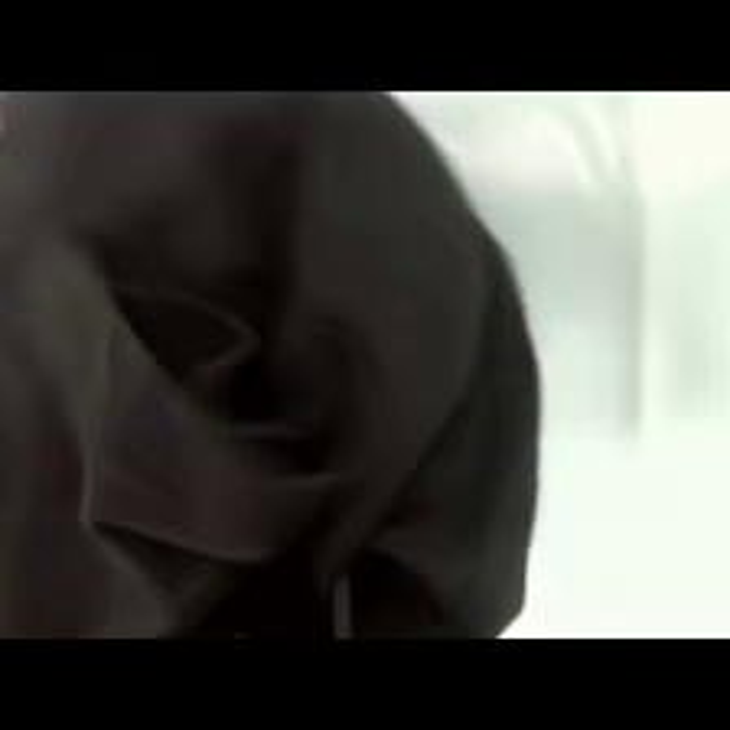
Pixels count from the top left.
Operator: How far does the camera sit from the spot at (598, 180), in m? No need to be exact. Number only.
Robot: 0.18
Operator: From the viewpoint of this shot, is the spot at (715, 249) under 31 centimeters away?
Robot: yes
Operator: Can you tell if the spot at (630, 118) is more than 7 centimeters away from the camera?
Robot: yes
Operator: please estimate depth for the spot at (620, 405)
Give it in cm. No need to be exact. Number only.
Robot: 19
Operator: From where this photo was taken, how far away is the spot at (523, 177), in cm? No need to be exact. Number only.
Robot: 19
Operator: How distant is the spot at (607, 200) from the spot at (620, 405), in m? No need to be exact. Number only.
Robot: 0.05
